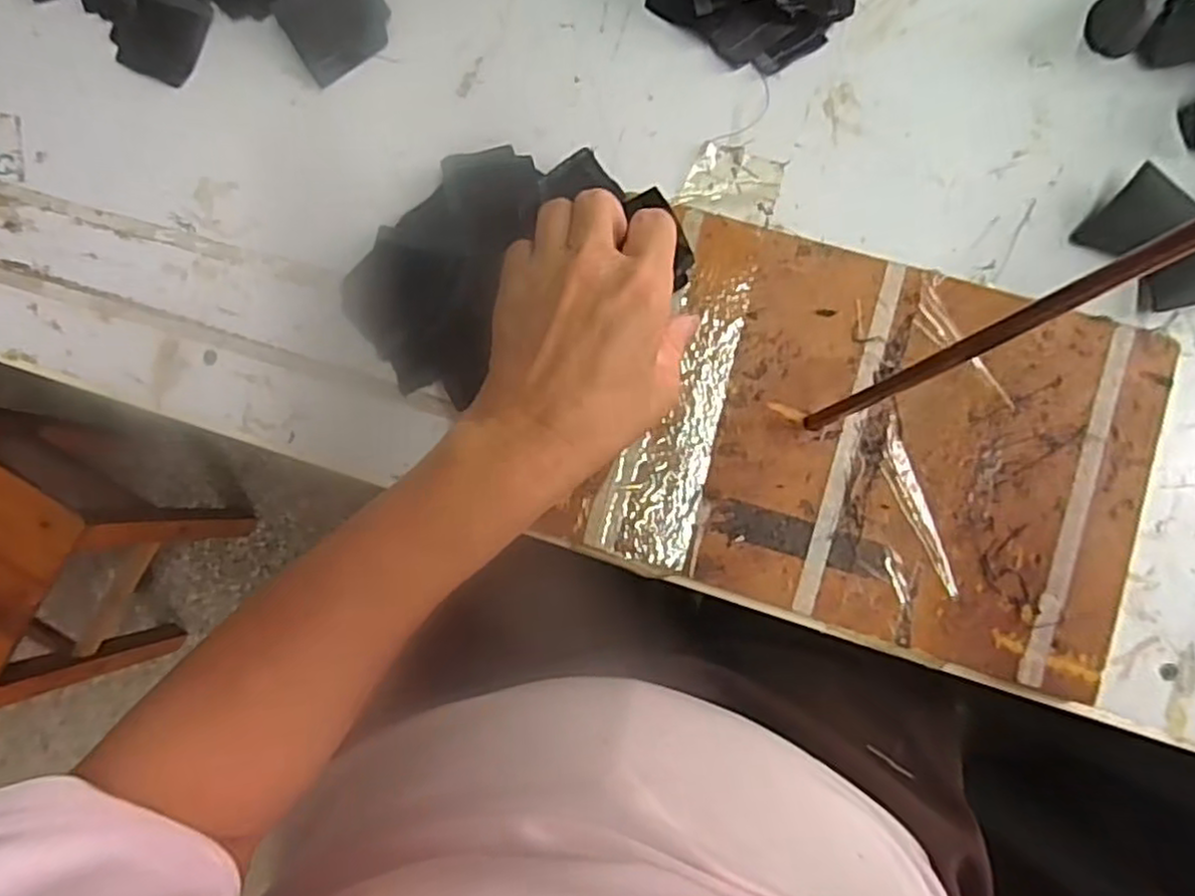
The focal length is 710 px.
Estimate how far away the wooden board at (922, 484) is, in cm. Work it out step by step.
Edges: (540, 527), (1098, 698)
Physical span ≈ 28.4 cm
Span in the image = √((1098 − 540)² + (698 − 527)²) = 584 px
Depth = focal length × physical span ÷ span in the image = 710 × 28.4 ÷ 584 = 34.5 cm
